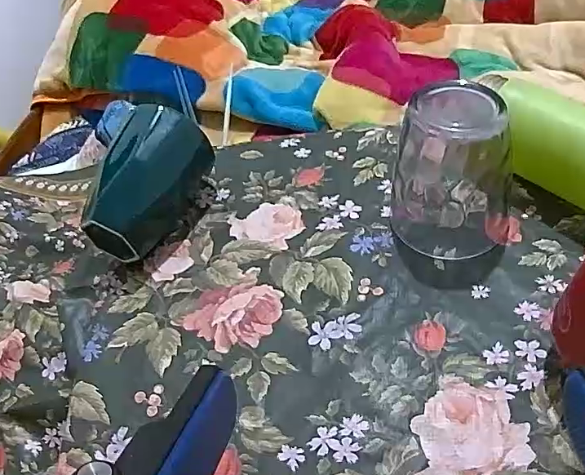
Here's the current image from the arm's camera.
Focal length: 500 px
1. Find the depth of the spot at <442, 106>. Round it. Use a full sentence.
The distance from the camera to the spot at <442, 106> is 25 cm.
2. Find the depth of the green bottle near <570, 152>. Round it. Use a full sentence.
The distance from the camera to the green bottle near <570, 152> is 26 cm.
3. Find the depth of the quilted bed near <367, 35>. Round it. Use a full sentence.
The distance from the camera to the quilted bed near <367, 35> is 61 cm.
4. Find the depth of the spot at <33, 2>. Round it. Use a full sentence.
The distance from the camera to the spot at <33, 2> is 152 cm.
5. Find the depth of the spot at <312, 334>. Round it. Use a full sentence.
The distance from the camera to the spot at <312, 334> is 27 cm.
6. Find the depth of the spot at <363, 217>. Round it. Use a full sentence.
The distance from the camera to the spot at <363, 217> is 32 cm.
